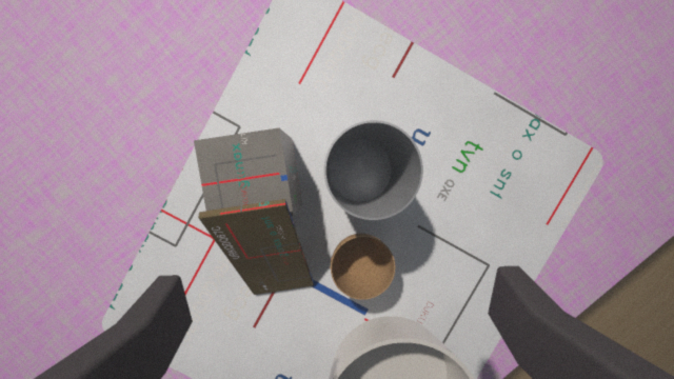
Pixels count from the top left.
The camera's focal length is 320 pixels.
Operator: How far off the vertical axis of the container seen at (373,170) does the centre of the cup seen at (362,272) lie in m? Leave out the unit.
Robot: 0.080
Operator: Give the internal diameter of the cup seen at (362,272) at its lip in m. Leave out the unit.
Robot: 0.052
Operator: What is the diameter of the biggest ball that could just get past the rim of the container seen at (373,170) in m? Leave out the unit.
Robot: 0.062
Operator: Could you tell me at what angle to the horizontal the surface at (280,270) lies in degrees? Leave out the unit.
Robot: 46
